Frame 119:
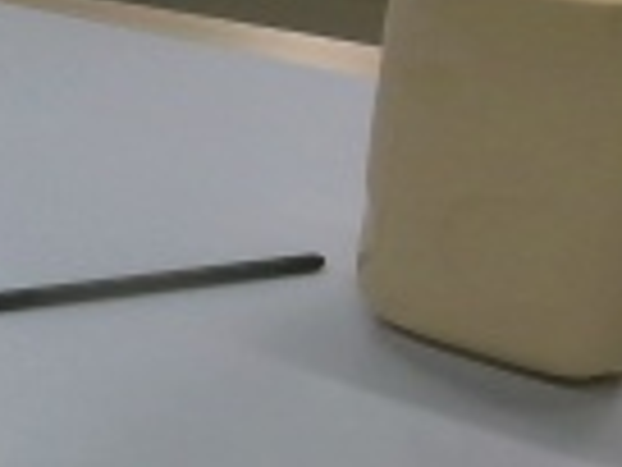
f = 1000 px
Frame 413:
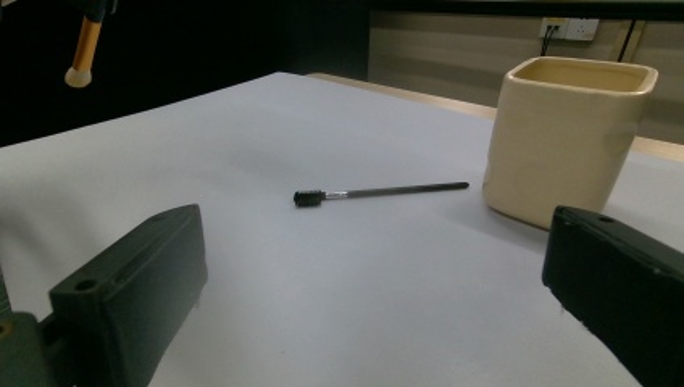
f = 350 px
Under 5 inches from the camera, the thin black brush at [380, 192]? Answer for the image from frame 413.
no

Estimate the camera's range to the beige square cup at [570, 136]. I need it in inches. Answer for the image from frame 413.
8.7 inches

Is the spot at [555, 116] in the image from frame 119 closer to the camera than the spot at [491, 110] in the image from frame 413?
yes

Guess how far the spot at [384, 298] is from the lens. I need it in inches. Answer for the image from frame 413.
8.8 inches

